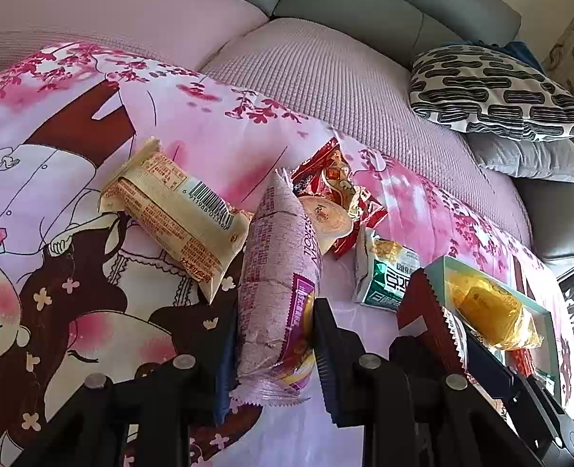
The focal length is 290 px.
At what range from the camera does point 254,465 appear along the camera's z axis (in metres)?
0.130

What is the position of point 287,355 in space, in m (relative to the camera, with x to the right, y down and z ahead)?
(0.001, 0.043, 0.097)

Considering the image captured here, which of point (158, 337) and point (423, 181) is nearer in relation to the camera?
point (158, 337)

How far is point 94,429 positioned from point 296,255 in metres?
0.093

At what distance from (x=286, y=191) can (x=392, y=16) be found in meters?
0.871

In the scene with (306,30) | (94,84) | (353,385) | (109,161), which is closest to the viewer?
(353,385)

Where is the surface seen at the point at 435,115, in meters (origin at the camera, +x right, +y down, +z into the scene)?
(0.272, -0.212, 0.454)

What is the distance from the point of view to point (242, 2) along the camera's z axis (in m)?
0.625

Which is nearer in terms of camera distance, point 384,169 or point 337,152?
point 337,152

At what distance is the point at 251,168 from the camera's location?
0.809 ft

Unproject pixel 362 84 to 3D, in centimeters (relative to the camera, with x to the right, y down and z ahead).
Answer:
(13.3, -25.6, 45.1)

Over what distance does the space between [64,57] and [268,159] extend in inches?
11.32

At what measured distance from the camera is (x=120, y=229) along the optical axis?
169 mm

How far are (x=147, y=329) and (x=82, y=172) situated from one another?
11.9 cm

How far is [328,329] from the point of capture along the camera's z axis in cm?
9.7

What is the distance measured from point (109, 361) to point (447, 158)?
1.701 feet

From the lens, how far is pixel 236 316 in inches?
4.19

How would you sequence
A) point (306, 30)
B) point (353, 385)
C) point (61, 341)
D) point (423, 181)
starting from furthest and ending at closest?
1. point (306, 30)
2. point (423, 181)
3. point (61, 341)
4. point (353, 385)

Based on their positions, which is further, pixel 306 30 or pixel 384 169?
pixel 306 30

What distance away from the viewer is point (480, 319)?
21.8cm

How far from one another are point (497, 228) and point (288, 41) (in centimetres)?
50.4

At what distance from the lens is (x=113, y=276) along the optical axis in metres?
0.156

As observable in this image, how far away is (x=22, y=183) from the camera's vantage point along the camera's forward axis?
14.0cm
